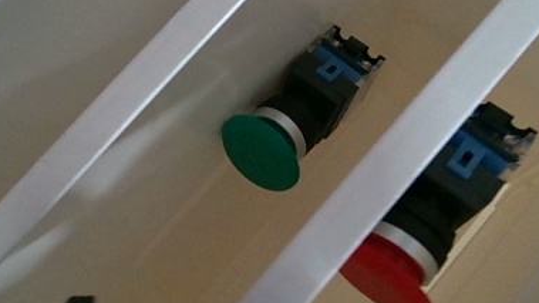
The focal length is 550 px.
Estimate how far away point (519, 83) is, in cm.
29.0
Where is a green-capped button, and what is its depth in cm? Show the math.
Pixel: (263, 151)
Opposite edges: (227, 121), (298, 180)
Size in pixels = √((298 - 227)² + (180 - 121)²) = 92 px
Actual size ≈ 3.7 cm
Distance from the camera = focal length × actual size / size in pixels = 550 × 3.7 / 92 = 22.1 cm
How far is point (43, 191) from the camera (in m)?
0.141
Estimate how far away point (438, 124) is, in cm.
13.7
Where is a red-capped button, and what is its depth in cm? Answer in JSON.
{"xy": [390, 278], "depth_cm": 19.0}
